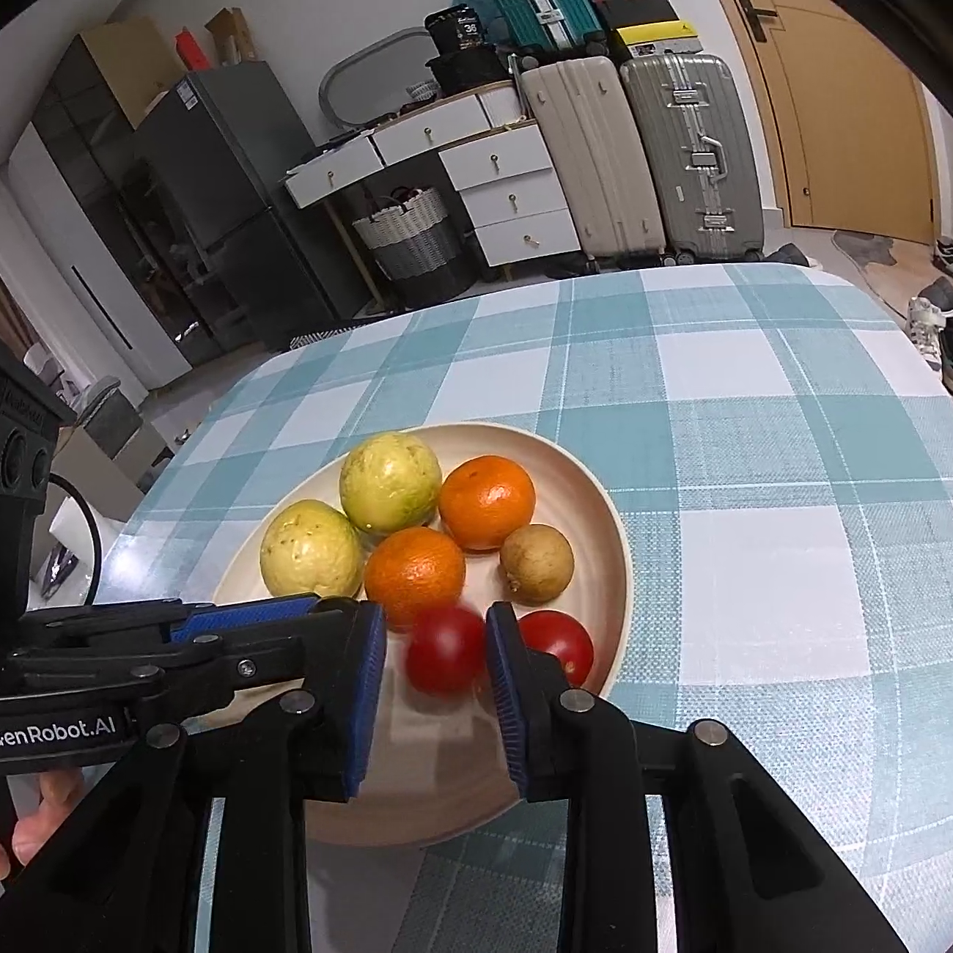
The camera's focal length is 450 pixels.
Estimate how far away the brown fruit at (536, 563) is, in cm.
16.6
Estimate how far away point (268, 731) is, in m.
0.069
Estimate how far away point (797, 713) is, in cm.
10.0
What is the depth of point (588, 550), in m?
0.166
